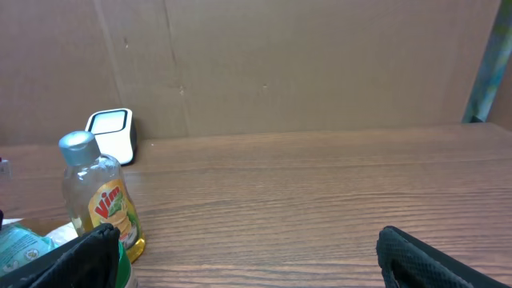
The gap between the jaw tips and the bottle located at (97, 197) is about 23 cm.
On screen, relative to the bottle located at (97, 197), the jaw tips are lower.
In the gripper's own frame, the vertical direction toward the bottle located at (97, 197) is down.
